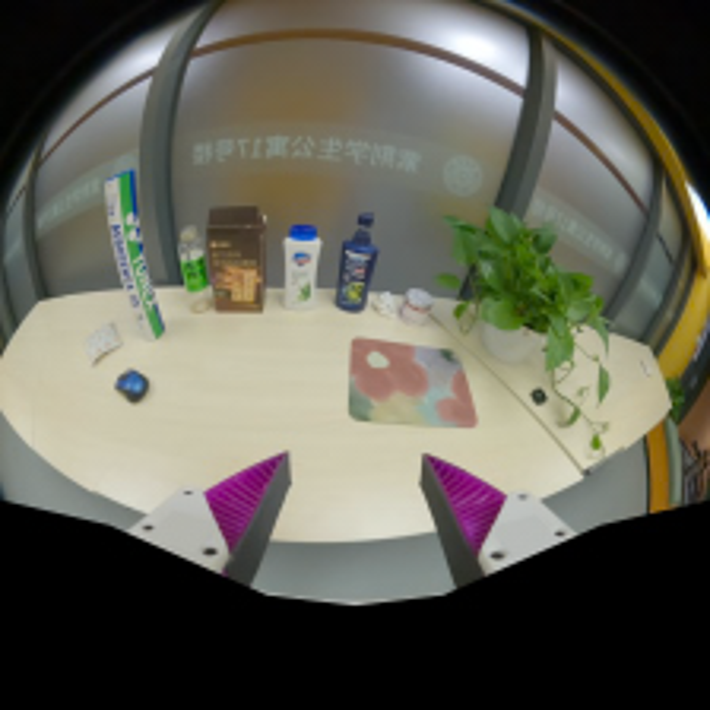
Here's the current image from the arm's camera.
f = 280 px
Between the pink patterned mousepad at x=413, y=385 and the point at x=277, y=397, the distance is 26.3 cm.
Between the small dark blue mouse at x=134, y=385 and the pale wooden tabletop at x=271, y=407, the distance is 27.6 cm.
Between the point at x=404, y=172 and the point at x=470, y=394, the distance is 56.4 cm.
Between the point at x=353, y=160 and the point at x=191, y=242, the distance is 42.8 cm.
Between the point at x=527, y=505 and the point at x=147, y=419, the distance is 54.0 cm.
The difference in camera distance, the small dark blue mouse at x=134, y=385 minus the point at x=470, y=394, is -15.8 cm.
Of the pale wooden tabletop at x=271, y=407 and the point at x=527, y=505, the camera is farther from the pale wooden tabletop at x=271, y=407.
